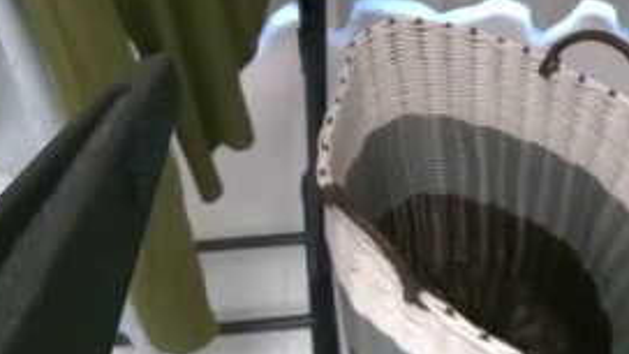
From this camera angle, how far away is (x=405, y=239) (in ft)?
3.550

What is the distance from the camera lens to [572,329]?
997mm

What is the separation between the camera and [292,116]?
1.396m

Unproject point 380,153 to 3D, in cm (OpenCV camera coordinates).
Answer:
(9.2, -3.3, 100.5)

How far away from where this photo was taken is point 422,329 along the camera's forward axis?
0.713 meters

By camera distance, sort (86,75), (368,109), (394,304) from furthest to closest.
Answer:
(368,109) → (394,304) → (86,75)

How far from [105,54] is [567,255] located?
70.4cm

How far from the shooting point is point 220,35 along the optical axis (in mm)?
663

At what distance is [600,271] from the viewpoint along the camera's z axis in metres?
0.953

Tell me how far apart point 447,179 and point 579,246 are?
8.06 inches

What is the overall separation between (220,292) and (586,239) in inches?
21.41

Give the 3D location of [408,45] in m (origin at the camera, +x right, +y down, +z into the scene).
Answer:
(0.119, -0.166, 0.922)

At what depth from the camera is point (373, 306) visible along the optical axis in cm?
77.0

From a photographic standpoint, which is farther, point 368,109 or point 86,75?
point 368,109

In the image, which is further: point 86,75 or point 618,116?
point 618,116

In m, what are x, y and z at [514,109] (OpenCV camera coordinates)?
(0.252, -0.084, 0.913)

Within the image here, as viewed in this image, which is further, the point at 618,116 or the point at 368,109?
the point at 368,109

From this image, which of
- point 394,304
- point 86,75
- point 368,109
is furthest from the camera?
point 368,109

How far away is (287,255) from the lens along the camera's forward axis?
1.217 m

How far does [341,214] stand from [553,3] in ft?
3.205

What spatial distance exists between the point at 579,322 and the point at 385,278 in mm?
417

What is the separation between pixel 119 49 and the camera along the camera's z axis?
54.7 cm

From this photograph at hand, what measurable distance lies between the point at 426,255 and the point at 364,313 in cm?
29.7
